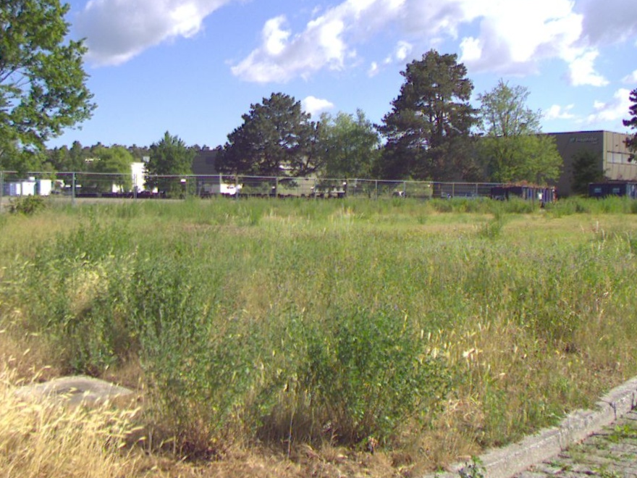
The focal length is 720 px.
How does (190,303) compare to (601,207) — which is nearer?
(190,303)

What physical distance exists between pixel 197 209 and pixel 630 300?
72.2 ft

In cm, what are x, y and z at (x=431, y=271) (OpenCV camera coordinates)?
(142, 39, 960)

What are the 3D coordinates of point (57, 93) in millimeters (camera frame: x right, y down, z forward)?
(-10219, -5476, 26786)

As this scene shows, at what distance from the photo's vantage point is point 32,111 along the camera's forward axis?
22.9 m

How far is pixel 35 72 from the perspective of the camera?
82.7ft

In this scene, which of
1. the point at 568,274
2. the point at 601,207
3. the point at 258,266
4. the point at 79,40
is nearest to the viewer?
the point at 568,274

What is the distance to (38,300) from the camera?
21.7 feet

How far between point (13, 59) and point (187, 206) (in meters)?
9.85

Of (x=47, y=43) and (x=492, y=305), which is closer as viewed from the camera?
(x=492, y=305)

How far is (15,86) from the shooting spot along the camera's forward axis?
2578 cm

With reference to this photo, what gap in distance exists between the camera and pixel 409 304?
696 centimetres

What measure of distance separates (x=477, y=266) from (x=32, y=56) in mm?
19295

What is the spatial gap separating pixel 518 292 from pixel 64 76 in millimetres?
20262

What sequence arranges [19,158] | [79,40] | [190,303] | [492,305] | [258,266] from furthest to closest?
[19,158]
[79,40]
[258,266]
[492,305]
[190,303]

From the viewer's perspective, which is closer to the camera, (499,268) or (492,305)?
(492,305)

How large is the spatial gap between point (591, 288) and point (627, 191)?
47.6m

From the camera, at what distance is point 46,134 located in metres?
28.0

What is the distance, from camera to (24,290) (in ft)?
22.3

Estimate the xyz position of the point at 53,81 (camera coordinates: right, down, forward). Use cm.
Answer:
(-1011, -577, 2603)

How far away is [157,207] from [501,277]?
23.0m

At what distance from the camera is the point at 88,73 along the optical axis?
27.7 m

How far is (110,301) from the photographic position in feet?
21.2
